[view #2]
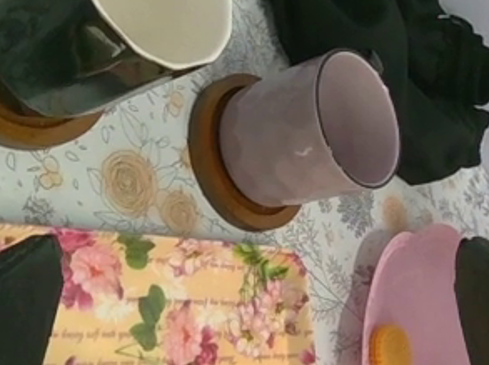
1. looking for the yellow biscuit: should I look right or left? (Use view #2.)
Right
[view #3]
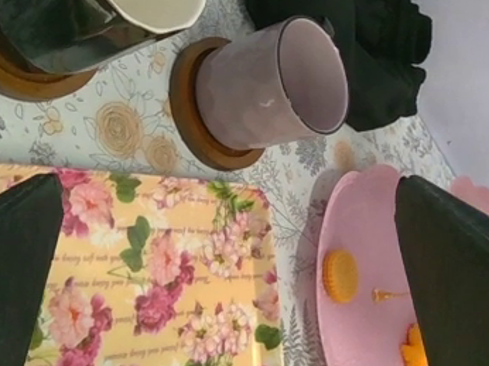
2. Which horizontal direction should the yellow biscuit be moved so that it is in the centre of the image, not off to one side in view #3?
Left
